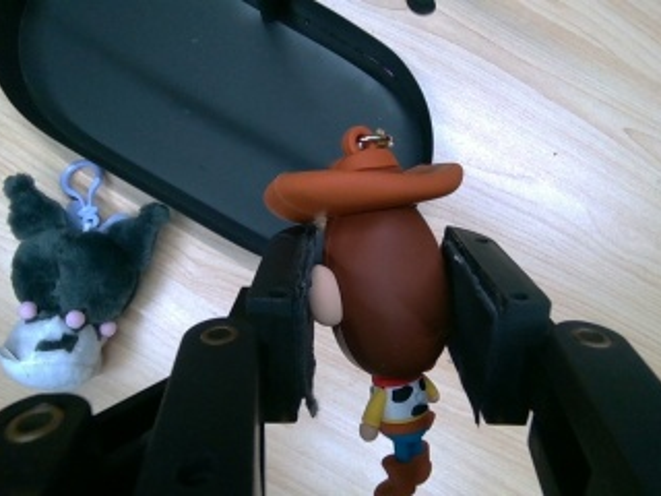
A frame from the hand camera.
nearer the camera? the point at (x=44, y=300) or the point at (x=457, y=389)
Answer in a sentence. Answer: The point at (x=44, y=300) is closer.
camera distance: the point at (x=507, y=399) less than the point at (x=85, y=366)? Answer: Yes.
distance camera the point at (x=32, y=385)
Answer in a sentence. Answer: It's about 0.265 m away.
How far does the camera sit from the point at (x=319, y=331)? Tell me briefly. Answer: Roughly 0.308 m.
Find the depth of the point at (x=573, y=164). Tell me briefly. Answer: Roughly 0.306 m.
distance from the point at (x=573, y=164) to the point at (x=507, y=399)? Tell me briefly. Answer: Roughly 0.279 m in a straight line.
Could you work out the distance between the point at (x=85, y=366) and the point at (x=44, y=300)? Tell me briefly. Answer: 0.047 m
